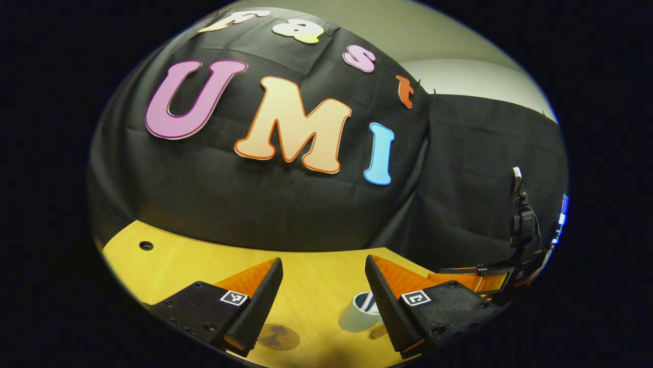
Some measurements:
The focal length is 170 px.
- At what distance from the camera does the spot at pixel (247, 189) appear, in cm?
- 42.2 cm.
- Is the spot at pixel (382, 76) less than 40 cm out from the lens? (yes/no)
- No.
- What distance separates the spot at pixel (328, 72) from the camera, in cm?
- 48.1 cm.
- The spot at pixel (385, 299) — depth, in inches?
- 2.9 in.
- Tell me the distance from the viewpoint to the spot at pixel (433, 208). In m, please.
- 0.781 m.
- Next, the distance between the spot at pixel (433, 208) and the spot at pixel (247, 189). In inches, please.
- 35.9 in.
